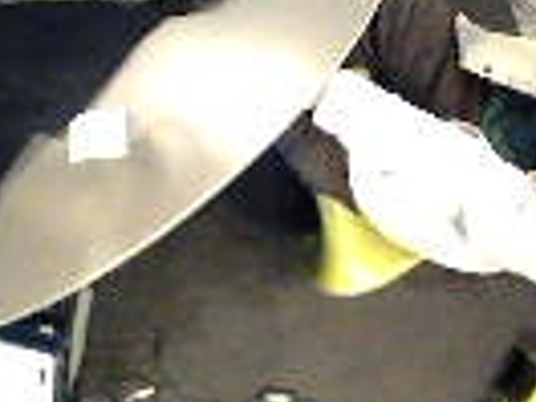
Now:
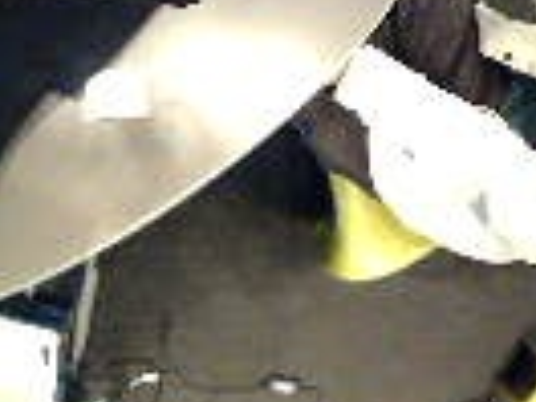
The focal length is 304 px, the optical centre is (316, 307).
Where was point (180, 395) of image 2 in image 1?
out of view
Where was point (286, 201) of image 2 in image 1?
[275, 216]
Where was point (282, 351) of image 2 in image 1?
[276, 364]
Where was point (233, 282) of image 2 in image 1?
[226, 296]
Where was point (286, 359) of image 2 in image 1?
[280, 372]
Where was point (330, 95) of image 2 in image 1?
[310, 119]
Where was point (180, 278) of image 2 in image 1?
[174, 294]
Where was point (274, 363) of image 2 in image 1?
[268, 376]
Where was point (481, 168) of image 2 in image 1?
[457, 185]
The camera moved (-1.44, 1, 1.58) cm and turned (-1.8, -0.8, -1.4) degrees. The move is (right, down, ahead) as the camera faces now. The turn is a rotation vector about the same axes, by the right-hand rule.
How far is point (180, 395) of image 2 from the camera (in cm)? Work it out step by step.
Same point in image 1: out of view, so can't triangulate
Depth: about 120.1 cm
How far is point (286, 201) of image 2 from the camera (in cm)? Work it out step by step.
Same point in image 1: (275, 216)
Lens distortion: small
Corrected for the turn = (275, 216) rotated by (1.8, 0.8, 1.4) degrees = (281, 205)
Shift in x = 281 - 286 = -5 px, too small to triangulate
Depth: about 100.7 cm
